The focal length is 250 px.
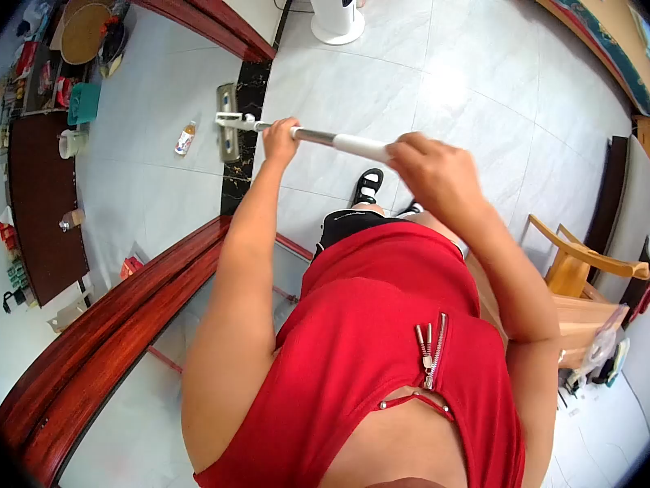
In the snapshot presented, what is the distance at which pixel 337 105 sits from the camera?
1094 mm

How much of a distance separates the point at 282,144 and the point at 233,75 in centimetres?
101.3

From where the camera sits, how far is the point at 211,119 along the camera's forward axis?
1.159m

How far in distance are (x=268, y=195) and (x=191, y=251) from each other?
714 mm

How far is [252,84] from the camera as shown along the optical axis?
109.9 centimetres

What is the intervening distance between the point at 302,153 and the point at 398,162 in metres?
1.051

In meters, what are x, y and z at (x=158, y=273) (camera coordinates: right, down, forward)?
(-0.632, 0.119, 0.791)

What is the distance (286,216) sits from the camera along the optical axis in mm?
1337

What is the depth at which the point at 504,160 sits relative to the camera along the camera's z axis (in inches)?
44.01

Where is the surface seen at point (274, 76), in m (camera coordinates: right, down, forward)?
(-0.264, -0.866, 1.064)

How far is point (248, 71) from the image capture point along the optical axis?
1061 mm

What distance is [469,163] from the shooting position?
21.9 cm

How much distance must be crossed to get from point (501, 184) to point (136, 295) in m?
1.831

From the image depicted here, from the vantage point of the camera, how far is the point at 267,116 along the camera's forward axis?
114.7 cm

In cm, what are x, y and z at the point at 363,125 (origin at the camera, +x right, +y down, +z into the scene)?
(18.7, -57.6, 111.7)

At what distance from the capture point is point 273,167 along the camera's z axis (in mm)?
455
